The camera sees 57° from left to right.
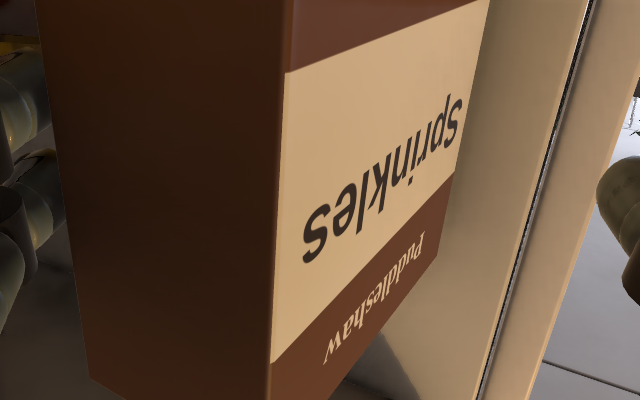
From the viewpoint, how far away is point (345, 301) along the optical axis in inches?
4.95

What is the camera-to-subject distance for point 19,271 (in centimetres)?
10.7

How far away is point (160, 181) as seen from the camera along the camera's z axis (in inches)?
3.83

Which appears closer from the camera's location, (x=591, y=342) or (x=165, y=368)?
(x=165, y=368)

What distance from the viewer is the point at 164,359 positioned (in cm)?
11.7

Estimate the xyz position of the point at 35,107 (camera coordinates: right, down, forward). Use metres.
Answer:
(-0.053, -0.017, 0.110)

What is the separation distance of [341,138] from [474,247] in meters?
0.119

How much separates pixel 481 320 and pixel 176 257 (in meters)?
0.144

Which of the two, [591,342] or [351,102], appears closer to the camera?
[351,102]

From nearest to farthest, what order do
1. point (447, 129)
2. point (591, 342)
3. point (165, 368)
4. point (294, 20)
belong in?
point (294, 20) < point (165, 368) < point (447, 129) < point (591, 342)

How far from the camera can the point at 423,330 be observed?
0.746 ft

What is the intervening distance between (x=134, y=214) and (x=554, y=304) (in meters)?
0.171

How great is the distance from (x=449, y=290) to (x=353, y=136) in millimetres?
128

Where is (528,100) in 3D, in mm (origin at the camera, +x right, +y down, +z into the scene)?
(62, -30, 176)

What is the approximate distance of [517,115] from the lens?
179 millimetres

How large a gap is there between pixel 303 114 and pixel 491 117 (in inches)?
4.49

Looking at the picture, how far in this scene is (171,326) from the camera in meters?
0.112

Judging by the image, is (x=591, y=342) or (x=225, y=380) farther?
(x=591, y=342)

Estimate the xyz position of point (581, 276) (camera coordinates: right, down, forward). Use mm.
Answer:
(933, 273, 2097)

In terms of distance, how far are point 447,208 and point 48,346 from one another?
18.4 centimetres

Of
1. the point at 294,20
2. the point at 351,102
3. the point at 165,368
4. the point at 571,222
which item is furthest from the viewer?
the point at 571,222

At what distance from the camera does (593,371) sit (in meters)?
1.673

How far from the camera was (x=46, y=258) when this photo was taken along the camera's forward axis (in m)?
0.312
